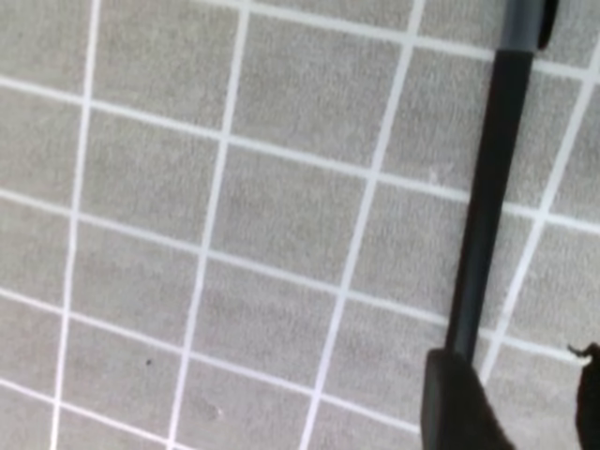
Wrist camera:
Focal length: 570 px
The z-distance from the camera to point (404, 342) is 232 mm.
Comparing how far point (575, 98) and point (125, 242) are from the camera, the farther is point (125, 242).
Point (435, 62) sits 210 mm from the camera.
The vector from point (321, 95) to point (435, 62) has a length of 44 mm.
